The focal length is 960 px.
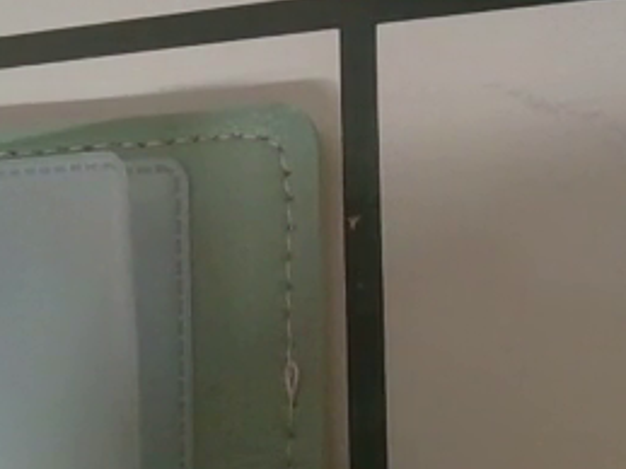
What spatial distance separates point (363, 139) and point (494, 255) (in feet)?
0.060

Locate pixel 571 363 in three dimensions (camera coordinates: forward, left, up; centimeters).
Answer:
(9.4, -2.5, -1.3)

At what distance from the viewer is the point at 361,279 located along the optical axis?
0.100 m

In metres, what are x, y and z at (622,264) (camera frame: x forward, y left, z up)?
(0.094, -0.030, -0.003)

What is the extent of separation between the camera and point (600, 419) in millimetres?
92

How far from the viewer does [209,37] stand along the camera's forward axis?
10.7 cm

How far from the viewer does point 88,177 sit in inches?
3.79

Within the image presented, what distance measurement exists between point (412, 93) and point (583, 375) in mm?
33

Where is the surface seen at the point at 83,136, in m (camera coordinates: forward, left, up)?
(0.109, 0.026, 0.011)

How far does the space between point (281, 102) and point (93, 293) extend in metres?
0.029

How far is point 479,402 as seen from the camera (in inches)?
3.75

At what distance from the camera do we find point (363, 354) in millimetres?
99

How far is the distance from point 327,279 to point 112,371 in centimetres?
2.4

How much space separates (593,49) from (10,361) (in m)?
0.067

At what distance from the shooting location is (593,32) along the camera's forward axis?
0.320 feet

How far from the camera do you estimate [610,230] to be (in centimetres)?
9.5

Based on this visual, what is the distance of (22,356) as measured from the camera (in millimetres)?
96

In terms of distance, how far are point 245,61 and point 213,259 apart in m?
0.024
